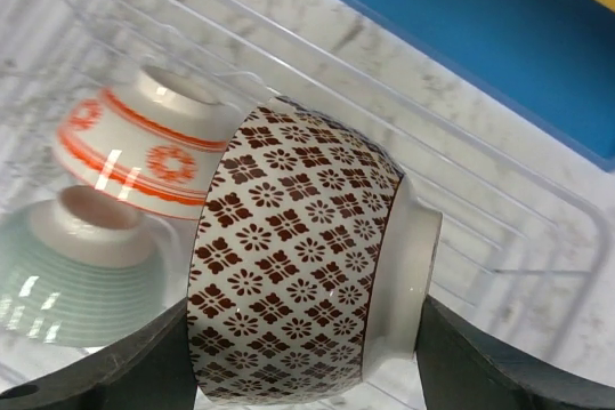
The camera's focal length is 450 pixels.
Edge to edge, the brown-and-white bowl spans 7cm.
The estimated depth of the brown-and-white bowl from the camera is 12cm.
